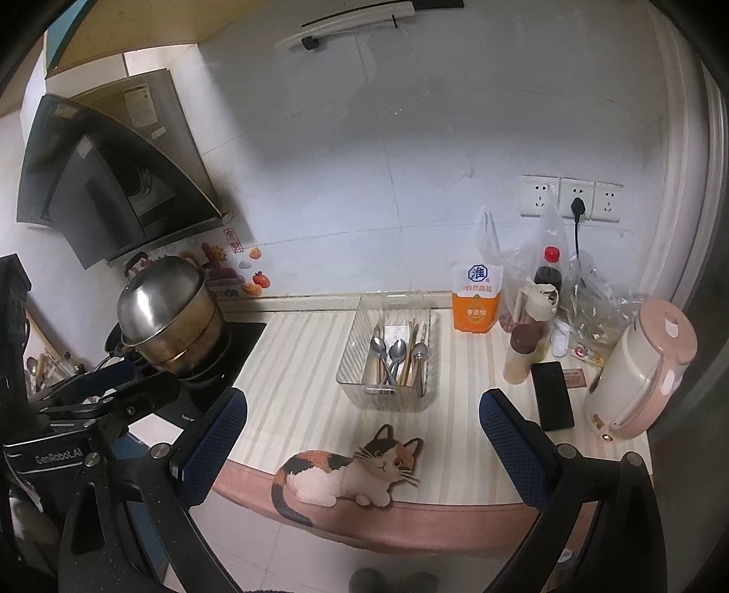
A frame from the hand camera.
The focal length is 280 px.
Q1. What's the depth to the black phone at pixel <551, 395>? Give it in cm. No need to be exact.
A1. 45

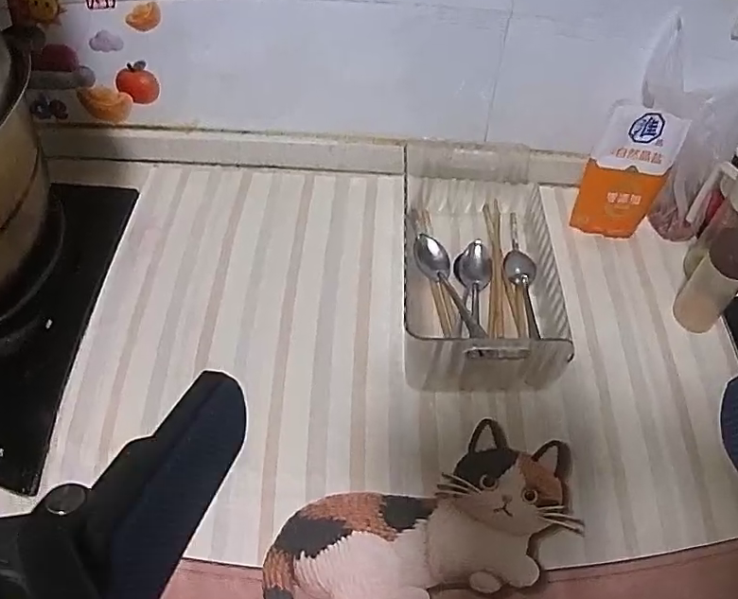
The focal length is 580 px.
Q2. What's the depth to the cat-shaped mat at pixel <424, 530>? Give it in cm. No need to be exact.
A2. 48

